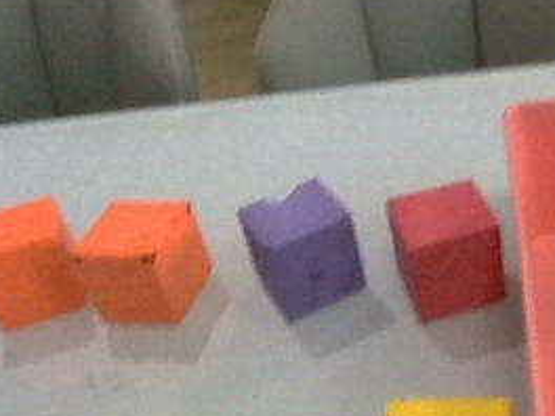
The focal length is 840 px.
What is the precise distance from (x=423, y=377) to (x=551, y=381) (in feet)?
0.25

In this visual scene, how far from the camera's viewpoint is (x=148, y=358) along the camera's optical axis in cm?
56.7

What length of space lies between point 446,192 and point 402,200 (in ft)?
0.10

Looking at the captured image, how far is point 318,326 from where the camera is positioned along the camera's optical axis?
552 mm

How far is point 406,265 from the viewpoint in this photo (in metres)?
0.52

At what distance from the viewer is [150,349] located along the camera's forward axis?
0.57 m

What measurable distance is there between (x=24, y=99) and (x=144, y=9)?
24.4 centimetres

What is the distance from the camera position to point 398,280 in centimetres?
57.2

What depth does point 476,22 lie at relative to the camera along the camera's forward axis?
1.01 meters

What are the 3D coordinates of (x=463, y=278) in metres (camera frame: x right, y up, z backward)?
(0.116, -0.044, -0.512)

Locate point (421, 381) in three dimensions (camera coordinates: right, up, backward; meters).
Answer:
(0.086, -0.104, -0.490)

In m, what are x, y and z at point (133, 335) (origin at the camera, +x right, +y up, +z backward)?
(-0.096, -0.088, -0.592)

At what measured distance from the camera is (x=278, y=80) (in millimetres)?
949

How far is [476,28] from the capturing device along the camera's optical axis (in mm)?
1017

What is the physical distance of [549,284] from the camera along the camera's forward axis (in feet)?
1.73

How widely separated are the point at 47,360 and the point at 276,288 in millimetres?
164
